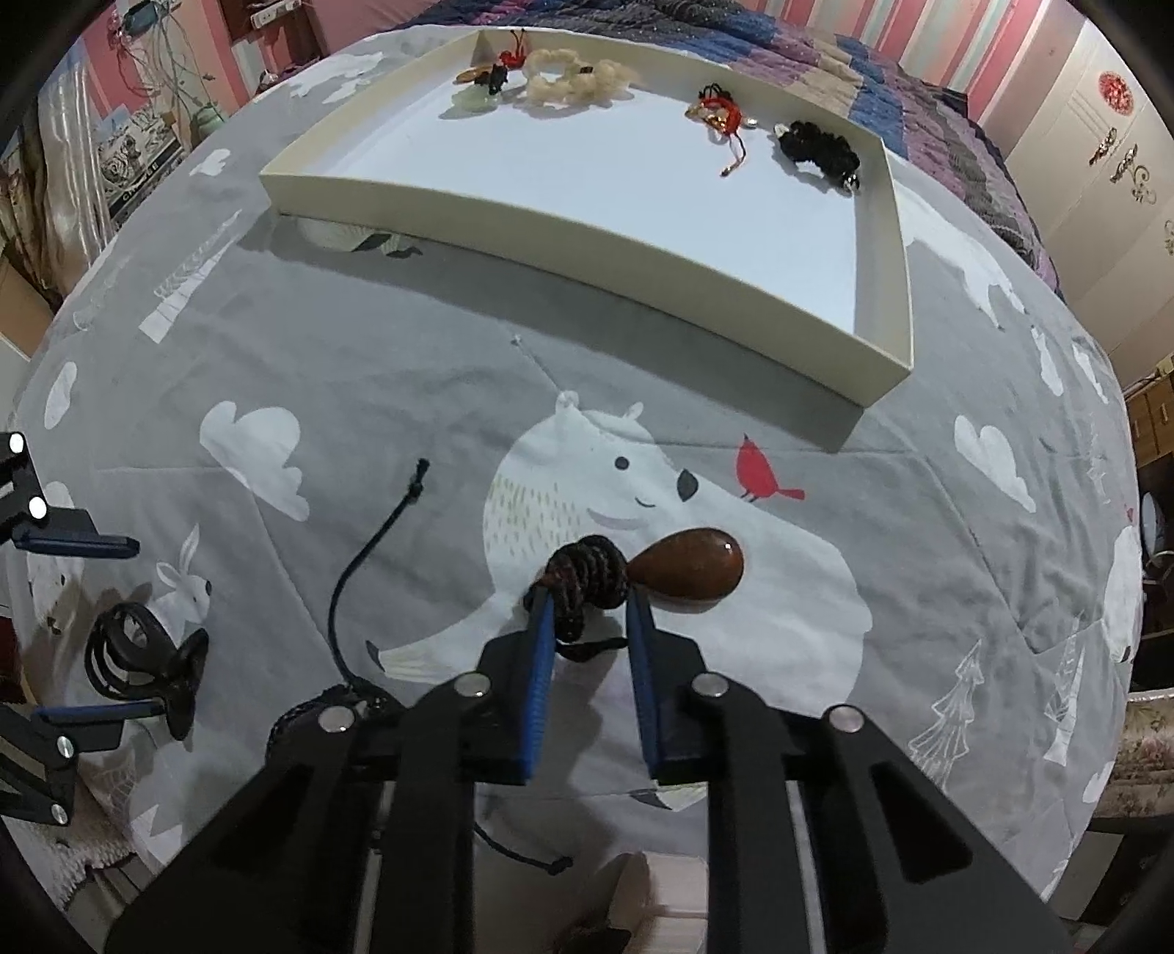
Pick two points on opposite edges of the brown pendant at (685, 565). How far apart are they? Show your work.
Actual span ≈ 2.4 cm
Opposite edges: (683, 530), (688, 604)
Apparent span = √((688 − 683)² + (604 − 530)²) = 74 px
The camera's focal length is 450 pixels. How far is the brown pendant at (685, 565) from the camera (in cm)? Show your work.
Depth = focal length × actual span ÷ apparent span = 450 × 2.4 ÷ 74 = 14.6 cm
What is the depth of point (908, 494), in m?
0.158
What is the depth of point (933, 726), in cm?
12.8
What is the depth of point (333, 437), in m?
0.149
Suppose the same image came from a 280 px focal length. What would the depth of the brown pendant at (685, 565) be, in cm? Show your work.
Depth = focal length × actual span ÷ apparent span = 280 × 2.4 ÷ 74 = 9.1 cm
